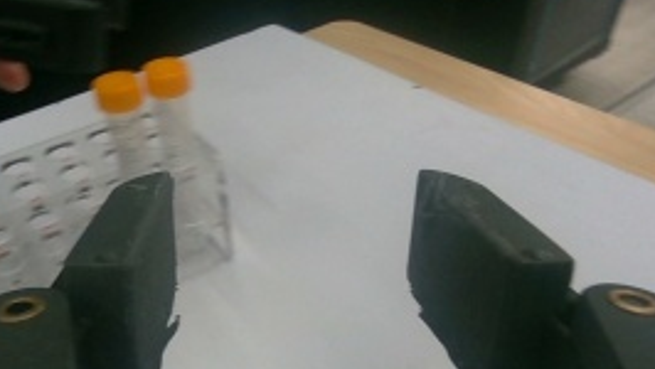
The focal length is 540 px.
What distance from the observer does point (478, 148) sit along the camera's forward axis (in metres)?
0.402

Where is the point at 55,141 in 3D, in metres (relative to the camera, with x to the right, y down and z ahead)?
(-0.149, -0.024, 0.278)

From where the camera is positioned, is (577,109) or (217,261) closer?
(217,261)

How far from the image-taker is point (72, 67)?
18.6cm

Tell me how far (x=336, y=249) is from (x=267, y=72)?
0.237m

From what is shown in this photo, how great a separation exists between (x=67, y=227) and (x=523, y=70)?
5.069 ft

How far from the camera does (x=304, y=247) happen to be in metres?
0.317

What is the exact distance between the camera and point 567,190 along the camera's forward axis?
0.364 meters

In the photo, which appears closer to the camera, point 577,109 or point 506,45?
point 577,109

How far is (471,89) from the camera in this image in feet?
1.690

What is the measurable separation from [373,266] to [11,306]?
0.252 meters

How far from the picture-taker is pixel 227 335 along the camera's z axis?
26.4 cm

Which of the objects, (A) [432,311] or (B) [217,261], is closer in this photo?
(A) [432,311]

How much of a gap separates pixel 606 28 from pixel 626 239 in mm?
1830

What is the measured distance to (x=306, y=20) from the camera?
1.517 meters

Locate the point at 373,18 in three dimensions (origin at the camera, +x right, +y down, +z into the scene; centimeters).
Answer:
(11.9, -45.7, 154.0)

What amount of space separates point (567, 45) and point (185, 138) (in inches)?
68.47

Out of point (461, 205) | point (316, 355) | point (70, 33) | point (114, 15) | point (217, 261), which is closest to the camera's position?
point (461, 205)

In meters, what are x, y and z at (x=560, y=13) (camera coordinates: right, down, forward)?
(0.640, -0.474, 1.623)

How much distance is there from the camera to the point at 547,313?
3.10 inches

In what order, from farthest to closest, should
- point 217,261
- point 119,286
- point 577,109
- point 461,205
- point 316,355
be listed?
point 577,109, point 217,261, point 316,355, point 461,205, point 119,286

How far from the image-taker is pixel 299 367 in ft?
0.825

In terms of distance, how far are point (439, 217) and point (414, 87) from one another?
39.6cm
